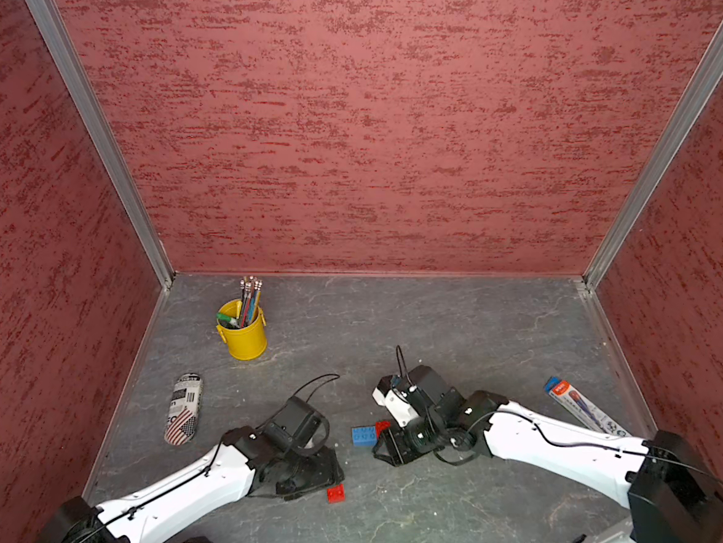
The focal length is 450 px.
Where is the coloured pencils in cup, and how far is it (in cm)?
(251, 287), 97.0 cm
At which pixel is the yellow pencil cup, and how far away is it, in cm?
(249, 341), 103.6 cm
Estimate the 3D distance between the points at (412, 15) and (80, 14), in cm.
58.3
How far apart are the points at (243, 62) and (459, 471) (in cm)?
89.3
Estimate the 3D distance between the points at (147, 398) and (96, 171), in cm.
49.9
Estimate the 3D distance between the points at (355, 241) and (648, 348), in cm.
75.0
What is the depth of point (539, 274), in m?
1.26
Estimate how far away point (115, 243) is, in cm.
101.4
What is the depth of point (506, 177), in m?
1.01
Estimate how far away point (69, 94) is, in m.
0.85
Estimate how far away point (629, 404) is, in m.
1.03
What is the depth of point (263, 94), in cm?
87.7
